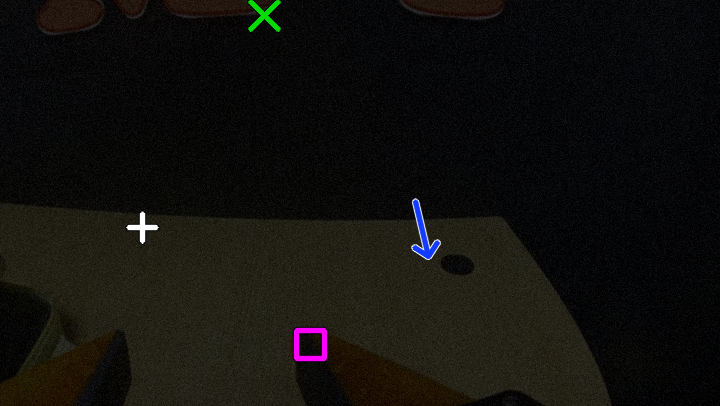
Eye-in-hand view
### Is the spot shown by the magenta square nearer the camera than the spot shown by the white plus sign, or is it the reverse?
the spot shown by the magenta square

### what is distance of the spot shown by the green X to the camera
42.8 centimeters

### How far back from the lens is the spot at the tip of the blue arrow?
60.0 centimeters

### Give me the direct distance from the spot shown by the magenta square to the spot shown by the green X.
43.7 centimeters

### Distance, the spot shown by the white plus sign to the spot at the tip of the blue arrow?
46.9 centimeters

